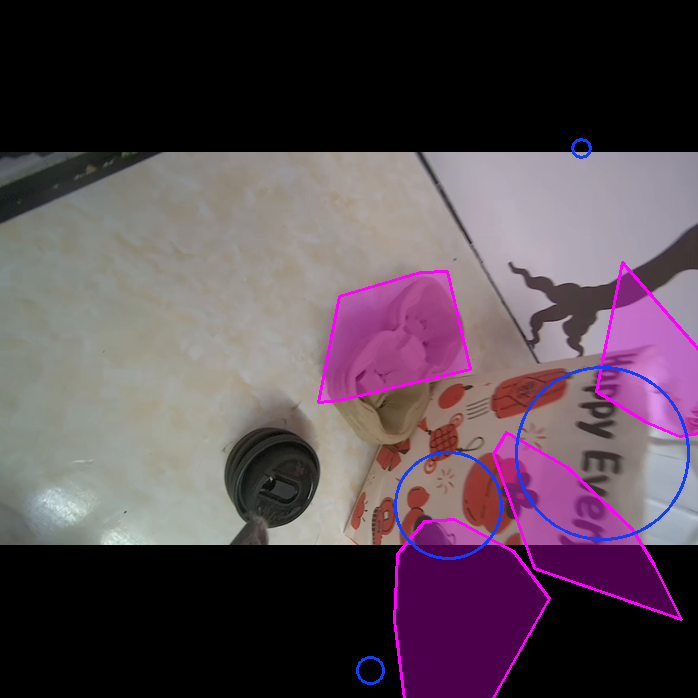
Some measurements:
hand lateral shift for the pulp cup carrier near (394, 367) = 7.4 centimeters right
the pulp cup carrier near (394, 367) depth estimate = 33.4 centimeters
